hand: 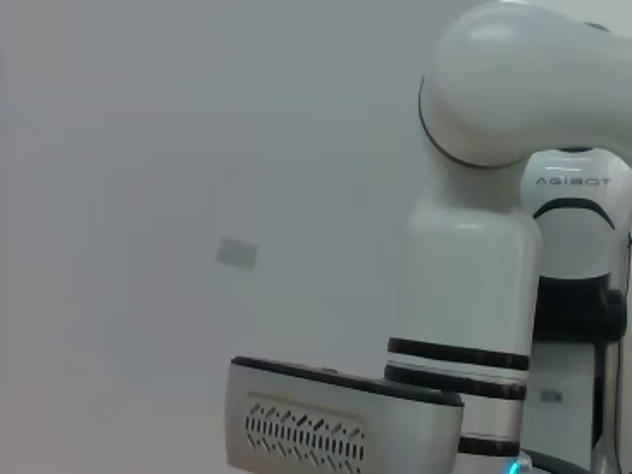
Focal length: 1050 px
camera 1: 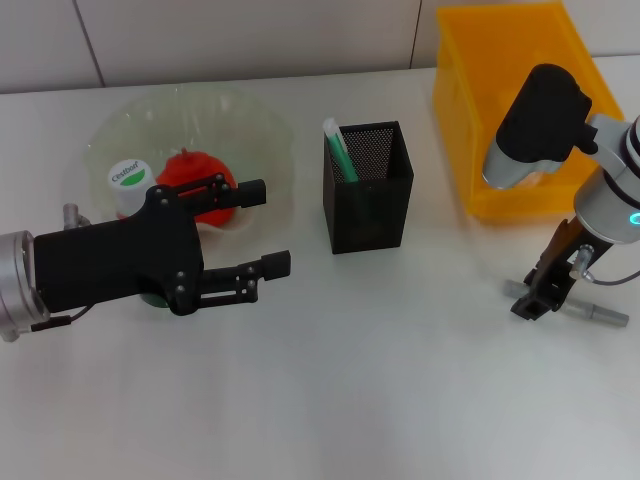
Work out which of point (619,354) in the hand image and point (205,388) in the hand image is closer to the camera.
point (205,388) in the hand image
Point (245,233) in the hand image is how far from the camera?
81.9 cm
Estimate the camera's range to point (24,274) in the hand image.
83.6 cm
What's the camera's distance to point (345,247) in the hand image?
81.2 cm
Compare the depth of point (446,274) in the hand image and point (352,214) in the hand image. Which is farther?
point (352,214) in the hand image
